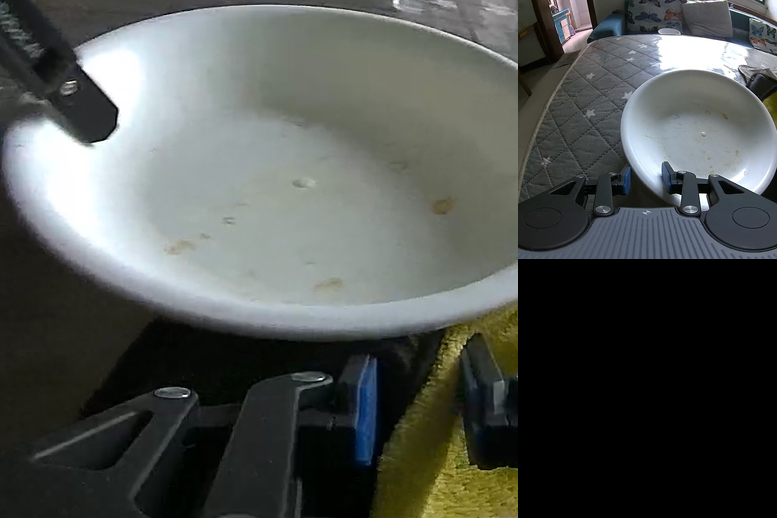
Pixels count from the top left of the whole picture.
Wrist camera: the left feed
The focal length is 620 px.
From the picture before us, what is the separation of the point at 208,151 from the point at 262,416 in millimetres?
193

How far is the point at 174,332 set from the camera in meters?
0.197

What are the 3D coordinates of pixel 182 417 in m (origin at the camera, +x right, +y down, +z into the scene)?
(-0.011, 0.022, 0.087)

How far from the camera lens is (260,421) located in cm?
8.3

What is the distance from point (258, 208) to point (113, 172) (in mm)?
58

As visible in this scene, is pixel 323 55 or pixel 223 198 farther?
pixel 323 55

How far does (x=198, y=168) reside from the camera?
25.6 cm

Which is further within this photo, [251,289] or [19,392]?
[251,289]

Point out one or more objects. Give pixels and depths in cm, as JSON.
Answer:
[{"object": "bowl", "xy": [303, 174], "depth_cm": 25.7}]

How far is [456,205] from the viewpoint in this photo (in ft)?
0.773

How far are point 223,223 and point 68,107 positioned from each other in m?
0.070

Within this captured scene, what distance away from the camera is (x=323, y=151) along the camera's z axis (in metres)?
0.270

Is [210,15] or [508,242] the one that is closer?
[508,242]

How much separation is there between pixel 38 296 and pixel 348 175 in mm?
133

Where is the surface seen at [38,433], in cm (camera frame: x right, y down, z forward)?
(-6.4, 4.9, 16.7)

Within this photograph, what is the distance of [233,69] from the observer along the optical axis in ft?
0.964

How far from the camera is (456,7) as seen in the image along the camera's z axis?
45.7 cm

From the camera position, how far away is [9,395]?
175 mm
